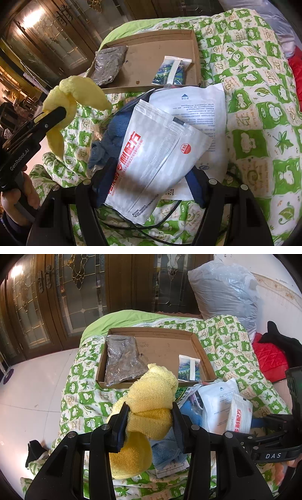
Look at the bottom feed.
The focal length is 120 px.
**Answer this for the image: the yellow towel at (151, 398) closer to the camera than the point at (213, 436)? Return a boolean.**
false

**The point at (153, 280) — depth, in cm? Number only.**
75

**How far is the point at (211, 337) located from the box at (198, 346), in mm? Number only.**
100

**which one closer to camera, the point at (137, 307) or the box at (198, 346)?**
box at (198, 346)

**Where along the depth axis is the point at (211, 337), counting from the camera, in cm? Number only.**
39

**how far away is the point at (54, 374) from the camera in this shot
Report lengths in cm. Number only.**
85

